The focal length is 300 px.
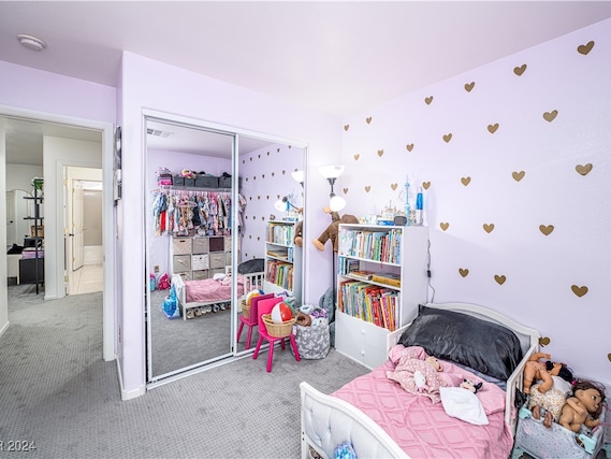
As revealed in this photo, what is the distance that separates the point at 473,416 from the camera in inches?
57.5

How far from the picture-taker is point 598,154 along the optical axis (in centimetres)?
170

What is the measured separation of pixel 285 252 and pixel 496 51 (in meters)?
2.45

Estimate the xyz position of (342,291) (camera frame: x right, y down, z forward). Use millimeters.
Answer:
(367, 618, 2917)

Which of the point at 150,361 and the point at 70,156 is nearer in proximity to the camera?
the point at 150,361

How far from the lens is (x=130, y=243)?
2217 millimetres

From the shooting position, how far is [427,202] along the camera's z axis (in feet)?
8.50

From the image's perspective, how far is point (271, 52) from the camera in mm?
2111

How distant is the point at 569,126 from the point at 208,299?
318 centimetres

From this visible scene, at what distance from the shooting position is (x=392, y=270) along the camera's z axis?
2.90 metres

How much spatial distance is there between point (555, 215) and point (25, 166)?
371 inches

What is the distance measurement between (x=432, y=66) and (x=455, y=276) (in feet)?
5.51

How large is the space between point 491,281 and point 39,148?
7.09 m

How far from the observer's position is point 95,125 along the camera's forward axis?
264 centimetres

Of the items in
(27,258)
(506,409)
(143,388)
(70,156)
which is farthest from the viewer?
(27,258)

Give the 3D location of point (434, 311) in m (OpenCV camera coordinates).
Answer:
(1.03, 0.65, 2.30)

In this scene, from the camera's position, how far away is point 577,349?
179 centimetres

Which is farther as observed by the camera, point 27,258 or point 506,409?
point 27,258

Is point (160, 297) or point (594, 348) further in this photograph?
point (160, 297)

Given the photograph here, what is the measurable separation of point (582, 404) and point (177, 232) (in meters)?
3.03

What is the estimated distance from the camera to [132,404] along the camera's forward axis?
2.18 metres

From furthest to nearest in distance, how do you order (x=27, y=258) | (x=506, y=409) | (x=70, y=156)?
1. (x=27, y=258)
2. (x=70, y=156)
3. (x=506, y=409)

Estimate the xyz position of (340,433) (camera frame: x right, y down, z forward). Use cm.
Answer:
(17, 94, 135)
